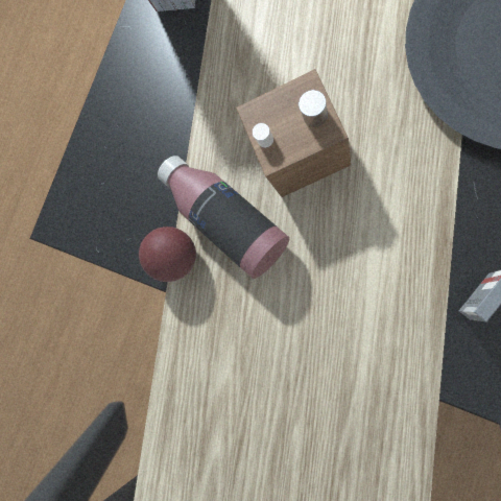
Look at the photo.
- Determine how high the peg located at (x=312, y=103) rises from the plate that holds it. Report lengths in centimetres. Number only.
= 2.2
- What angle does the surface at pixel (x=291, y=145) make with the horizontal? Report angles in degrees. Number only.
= 0
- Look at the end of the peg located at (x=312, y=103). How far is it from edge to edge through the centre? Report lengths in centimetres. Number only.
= 2.1
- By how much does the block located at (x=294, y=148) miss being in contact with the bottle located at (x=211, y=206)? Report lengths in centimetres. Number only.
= 2.5
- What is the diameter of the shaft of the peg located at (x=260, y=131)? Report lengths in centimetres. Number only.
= 1.4
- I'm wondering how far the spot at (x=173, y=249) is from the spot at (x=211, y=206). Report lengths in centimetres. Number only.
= 5.4
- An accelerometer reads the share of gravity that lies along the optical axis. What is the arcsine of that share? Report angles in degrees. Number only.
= 73
